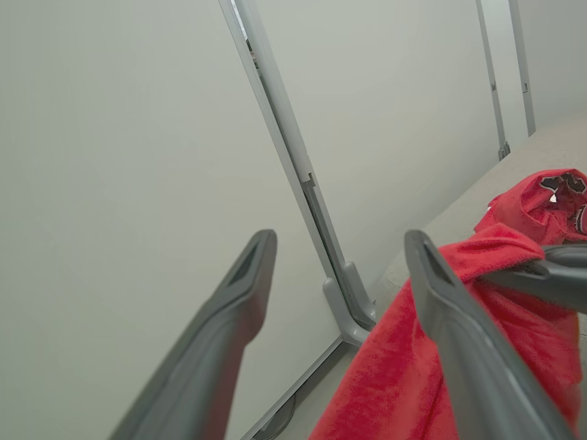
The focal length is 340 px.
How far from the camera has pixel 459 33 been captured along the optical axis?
1120 mm

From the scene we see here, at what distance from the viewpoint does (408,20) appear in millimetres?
954

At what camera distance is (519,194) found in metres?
0.40

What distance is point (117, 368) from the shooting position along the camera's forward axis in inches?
23.15

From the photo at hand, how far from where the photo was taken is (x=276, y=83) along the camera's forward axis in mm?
724

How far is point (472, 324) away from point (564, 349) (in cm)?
8.7

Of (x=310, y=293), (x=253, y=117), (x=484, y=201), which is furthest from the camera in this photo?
(x=310, y=293)

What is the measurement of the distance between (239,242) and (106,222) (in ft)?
0.75

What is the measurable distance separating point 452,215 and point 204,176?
0.49 metres

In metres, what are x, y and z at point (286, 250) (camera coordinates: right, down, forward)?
(-0.014, 0.069, 0.760)

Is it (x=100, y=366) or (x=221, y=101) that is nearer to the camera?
(x=100, y=366)

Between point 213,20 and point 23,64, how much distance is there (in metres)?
0.31

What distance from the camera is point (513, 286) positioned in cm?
12.2

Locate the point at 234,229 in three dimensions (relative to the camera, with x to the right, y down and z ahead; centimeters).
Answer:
(-11.5, 1.9, 69.1)

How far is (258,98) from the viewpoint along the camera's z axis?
0.70 metres

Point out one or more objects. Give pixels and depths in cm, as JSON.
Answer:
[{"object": "numbered jersey", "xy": [568, 199], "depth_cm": 38.3}]

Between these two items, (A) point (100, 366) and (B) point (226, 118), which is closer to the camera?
(A) point (100, 366)

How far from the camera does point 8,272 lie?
0.51 meters
